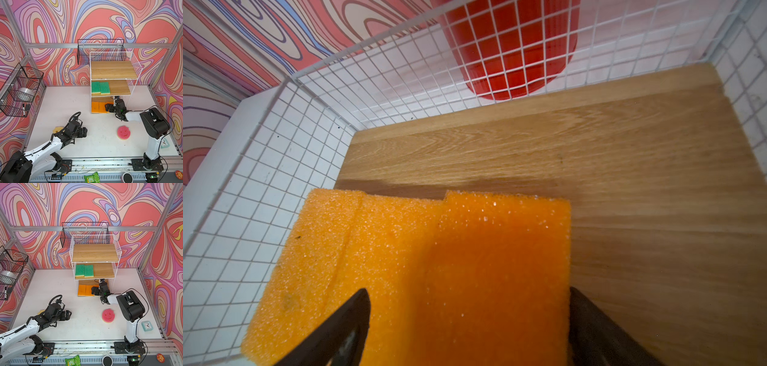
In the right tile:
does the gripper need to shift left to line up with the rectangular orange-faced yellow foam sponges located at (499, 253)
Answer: no
